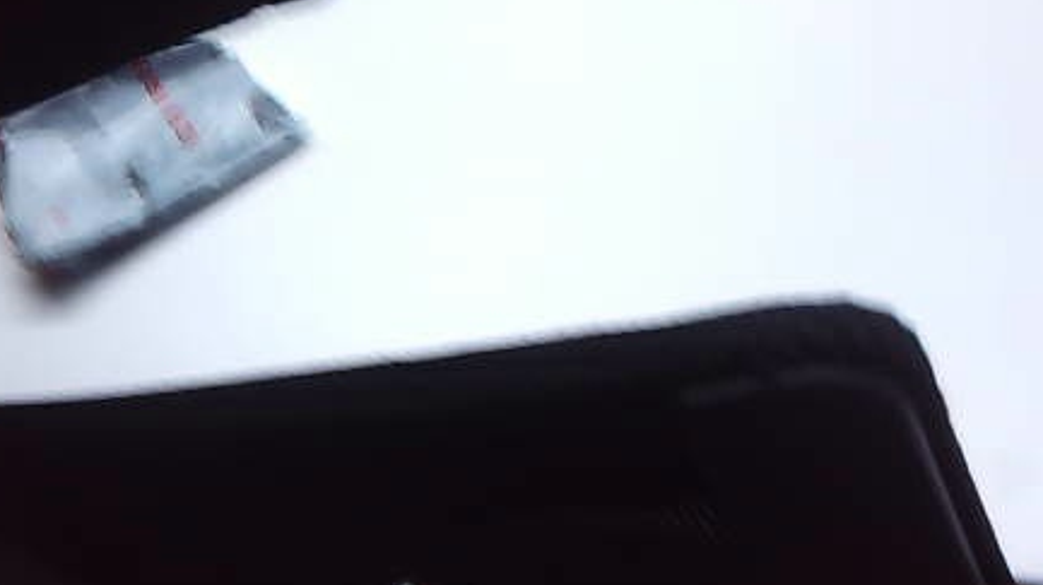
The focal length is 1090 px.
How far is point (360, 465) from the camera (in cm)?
19.8
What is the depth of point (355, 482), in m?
0.202
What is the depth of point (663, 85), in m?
0.683
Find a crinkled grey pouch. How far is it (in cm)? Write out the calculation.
Position in the image: (155, 138)
Endpoints: (3, 210), (265, 93)
Span in the image = √((265 − 3)² + (210 − 93)²) = 287 px
Actual span ≈ 21.8 cm
Distance from the camera = focal length × actual span ÷ span in the image = 1090 × 21.8 ÷ 287 = 82.8 cm
